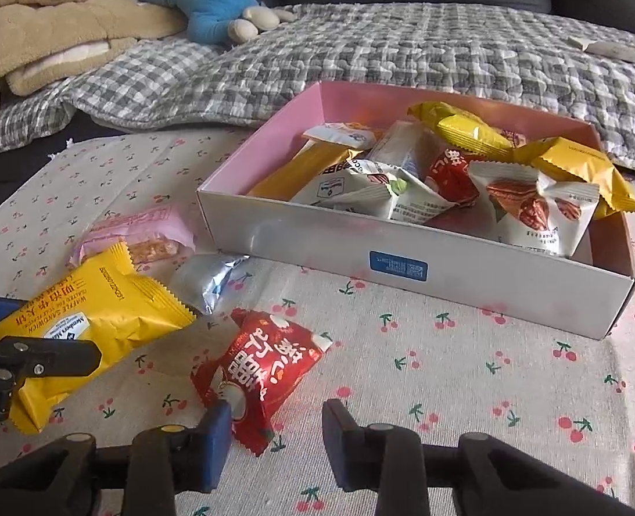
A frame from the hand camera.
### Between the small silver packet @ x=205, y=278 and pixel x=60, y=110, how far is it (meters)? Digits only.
0.495

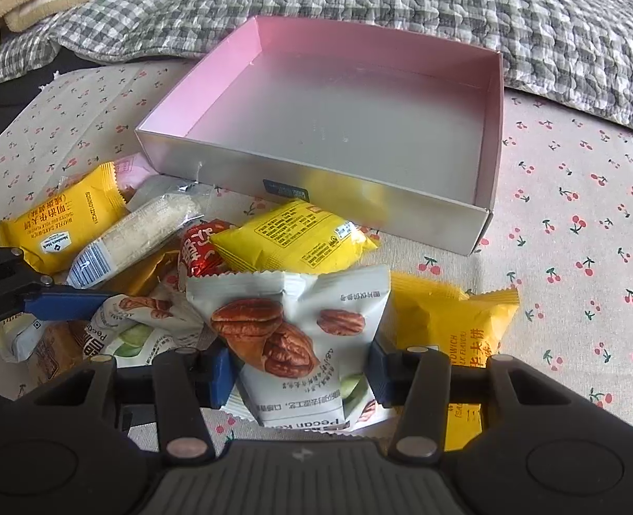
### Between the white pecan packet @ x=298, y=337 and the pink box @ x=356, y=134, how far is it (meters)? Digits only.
0.224

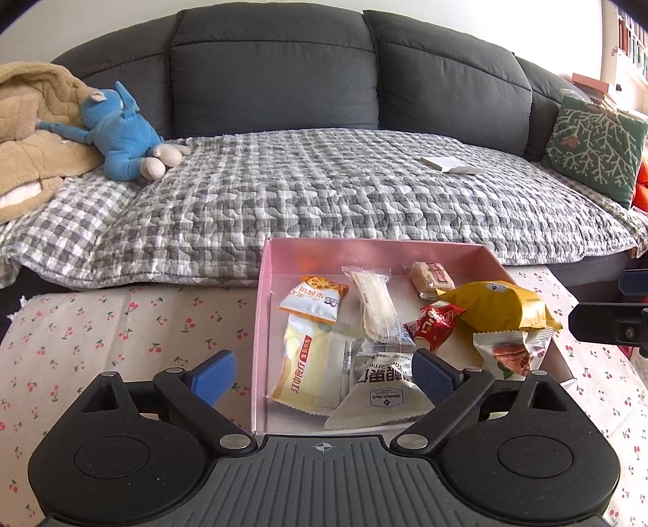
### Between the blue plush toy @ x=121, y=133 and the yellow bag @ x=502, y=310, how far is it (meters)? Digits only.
0.677

